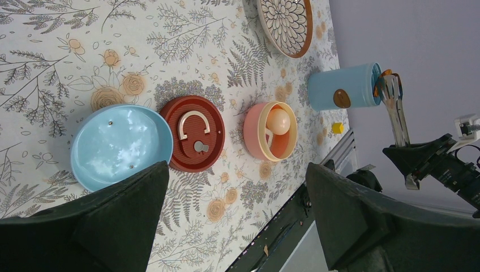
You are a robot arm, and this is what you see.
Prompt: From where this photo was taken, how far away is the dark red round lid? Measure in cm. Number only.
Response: 36.1

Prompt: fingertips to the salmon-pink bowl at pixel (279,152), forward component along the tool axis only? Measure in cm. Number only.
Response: 21.4

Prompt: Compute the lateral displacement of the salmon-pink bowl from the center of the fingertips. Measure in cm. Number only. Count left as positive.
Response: -7.9

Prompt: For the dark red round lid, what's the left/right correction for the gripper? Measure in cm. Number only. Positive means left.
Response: 7.0

